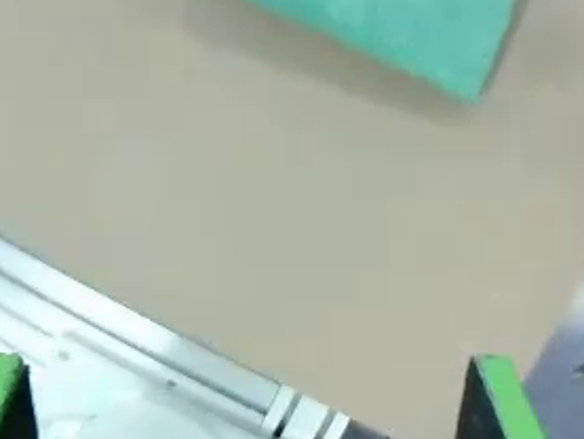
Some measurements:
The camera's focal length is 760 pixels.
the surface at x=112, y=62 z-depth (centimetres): 40.8
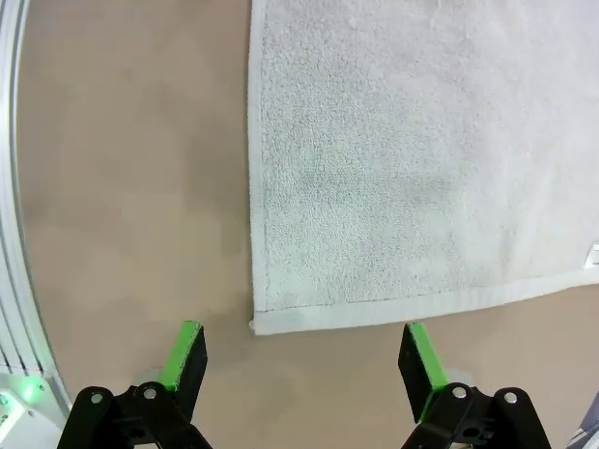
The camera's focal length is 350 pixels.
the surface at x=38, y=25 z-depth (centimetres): 13.0
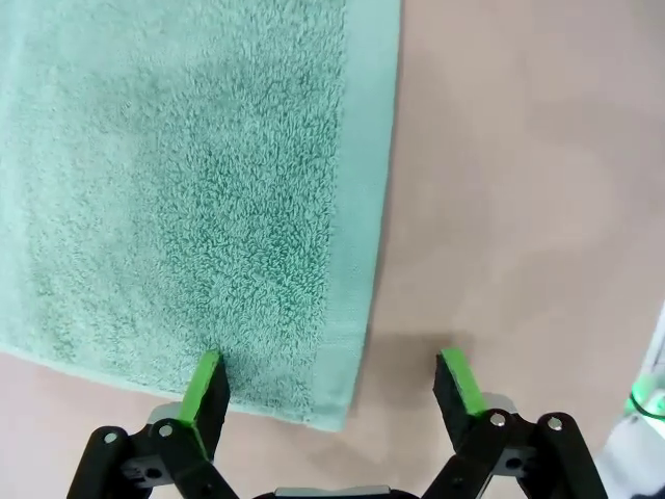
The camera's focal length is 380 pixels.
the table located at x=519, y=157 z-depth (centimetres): 12.3
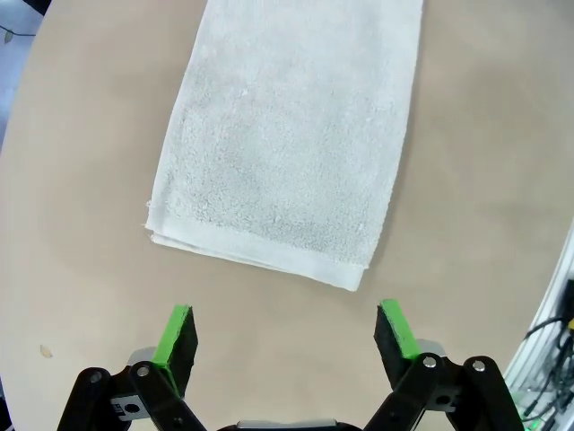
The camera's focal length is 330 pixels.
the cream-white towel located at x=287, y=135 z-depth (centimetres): 24.3
